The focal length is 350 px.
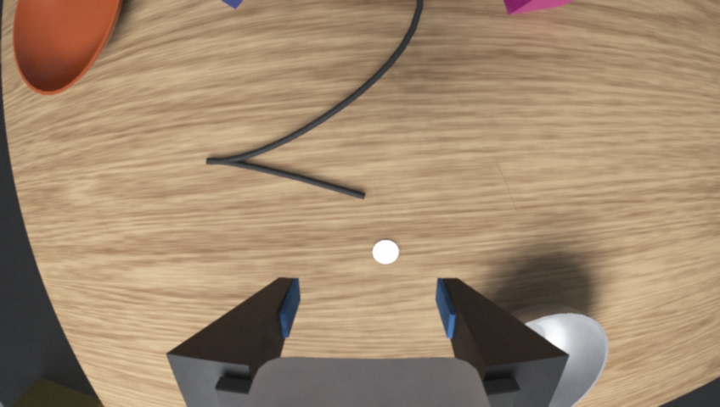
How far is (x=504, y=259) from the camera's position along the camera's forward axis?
0.26m

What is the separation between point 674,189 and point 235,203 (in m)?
0.39

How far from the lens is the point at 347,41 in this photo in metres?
0.22

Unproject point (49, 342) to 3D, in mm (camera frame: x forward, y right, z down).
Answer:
(1605, -2092, 941)

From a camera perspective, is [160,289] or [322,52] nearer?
[322,52]

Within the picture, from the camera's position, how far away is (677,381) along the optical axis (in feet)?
0.99

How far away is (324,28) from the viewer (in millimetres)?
221

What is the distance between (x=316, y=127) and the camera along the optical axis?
0.24 m

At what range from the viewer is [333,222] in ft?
0.85

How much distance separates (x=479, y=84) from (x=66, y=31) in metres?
0.36

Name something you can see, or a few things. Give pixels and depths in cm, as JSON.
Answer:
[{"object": "coin", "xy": [385, 251], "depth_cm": 26.1}, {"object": "bowl", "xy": [60, 40], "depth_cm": 22.0}]

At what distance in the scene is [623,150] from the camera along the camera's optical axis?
0.23 m

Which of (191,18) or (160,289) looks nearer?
(191,18)

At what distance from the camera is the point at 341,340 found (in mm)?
288

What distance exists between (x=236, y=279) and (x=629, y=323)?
38.4 centimetres

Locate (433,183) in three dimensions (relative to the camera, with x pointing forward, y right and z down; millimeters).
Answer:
(247, 52, -14)

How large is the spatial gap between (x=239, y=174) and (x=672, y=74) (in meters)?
0.38

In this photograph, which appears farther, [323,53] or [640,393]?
[640,393]
